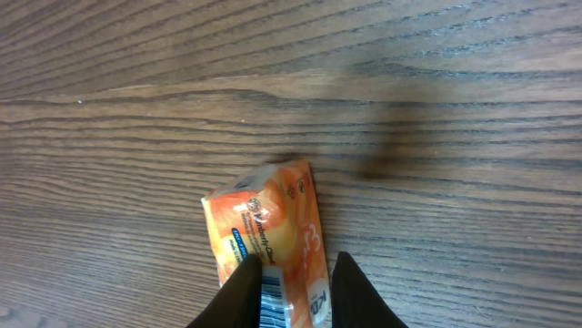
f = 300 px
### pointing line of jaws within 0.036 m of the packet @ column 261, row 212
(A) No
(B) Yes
(B) Yes

